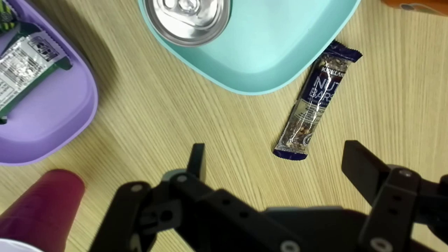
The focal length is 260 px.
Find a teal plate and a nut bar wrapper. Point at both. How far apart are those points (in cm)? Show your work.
Teal plate: at (277, 35), depth: about 27.8 cm
Nut bar wrapper: at (331, 63), depth: about 28.5 cm
Difference in the image plane: about 6.8 cm
Depth difference = 28.5 - 27.8 = 0.7 cm
Distance = sqrt(difference in the image plane^2 + depth difference^2) = sqrt(6.8^2 + 0.7^2) = 6.8 cm
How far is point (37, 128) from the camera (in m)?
0.31
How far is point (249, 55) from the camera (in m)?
0.29
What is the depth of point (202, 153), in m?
0.14
